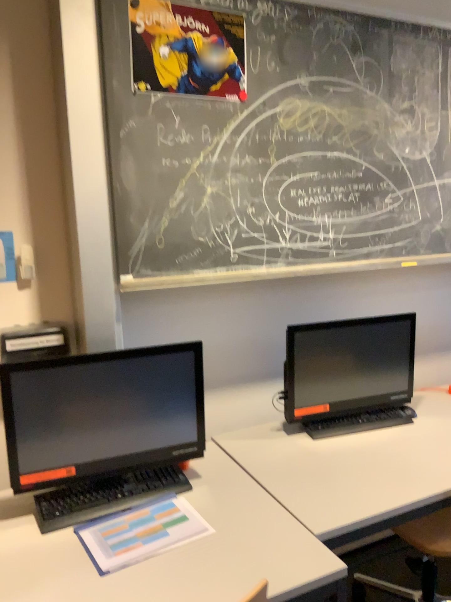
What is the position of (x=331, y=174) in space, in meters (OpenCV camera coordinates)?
(0.43, -0.48, 2.03)

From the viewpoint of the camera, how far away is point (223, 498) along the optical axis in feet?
5.02

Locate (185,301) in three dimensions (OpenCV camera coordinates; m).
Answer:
(-0.16, 0.03, 2.10)

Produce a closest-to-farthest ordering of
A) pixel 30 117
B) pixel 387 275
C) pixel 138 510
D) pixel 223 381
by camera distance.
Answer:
pixel 138 510 < pixel 30 117 < pixel 223 381 < pixel 387 275

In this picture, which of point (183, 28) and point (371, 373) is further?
point (371, 373)

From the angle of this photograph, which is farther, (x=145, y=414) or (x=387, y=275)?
(x=387, y=275)

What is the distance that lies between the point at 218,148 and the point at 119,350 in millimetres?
796

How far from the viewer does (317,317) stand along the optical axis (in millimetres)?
2385

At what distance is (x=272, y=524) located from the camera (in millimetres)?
1402

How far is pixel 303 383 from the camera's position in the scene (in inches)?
77.0

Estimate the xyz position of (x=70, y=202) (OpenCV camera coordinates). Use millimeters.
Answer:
(-510, -305, 1669)

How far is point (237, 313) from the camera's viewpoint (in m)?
2.21

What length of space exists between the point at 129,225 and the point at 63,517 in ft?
3.01

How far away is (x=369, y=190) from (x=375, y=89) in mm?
411

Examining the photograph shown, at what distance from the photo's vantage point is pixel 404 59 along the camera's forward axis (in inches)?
83.6

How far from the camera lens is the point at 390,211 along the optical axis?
2.18 m

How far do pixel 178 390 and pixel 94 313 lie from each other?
39 cm

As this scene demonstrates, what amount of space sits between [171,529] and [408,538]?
0.93 m

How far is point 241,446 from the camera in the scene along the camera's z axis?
1.88 meters

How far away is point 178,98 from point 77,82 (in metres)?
0.34

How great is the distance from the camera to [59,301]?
1869mm

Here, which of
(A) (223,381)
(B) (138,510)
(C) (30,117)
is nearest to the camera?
(B) (138,510)

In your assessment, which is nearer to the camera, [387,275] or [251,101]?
[251,101]
